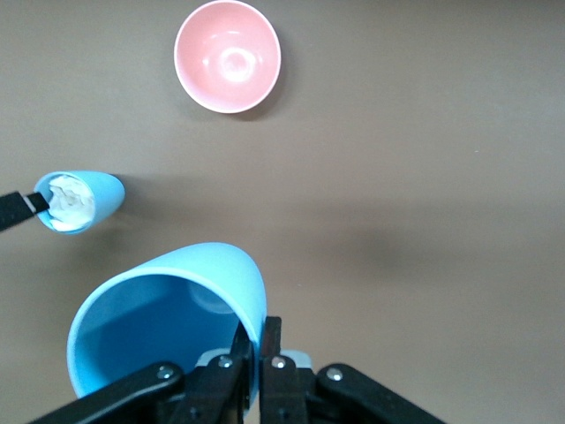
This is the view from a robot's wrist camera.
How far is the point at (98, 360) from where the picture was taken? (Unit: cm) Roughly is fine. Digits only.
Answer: 15
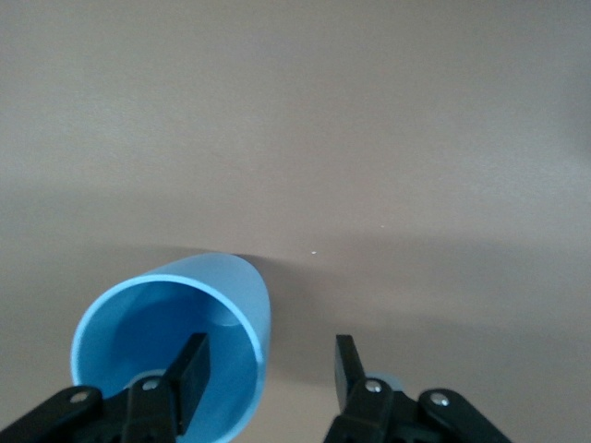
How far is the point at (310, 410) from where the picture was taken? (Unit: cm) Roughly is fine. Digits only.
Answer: 25
